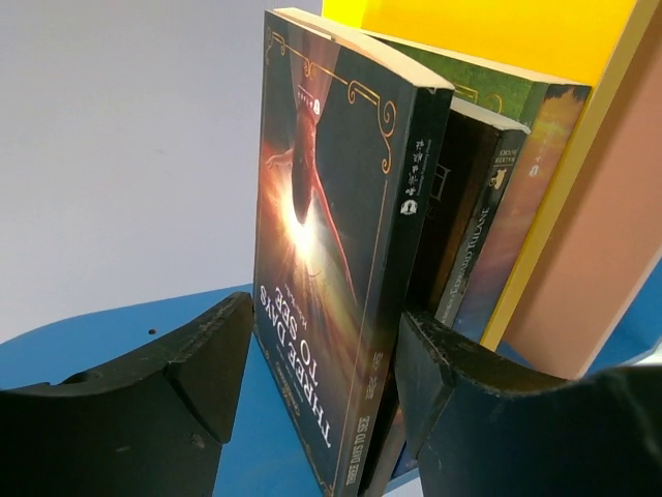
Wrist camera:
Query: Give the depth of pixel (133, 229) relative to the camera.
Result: 49 centimeters
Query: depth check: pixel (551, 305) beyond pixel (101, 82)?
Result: No
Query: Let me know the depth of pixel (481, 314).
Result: 17 centimeters
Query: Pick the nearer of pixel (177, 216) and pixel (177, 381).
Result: Pixel (177, 381)
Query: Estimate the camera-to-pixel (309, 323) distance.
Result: 19 centimeters
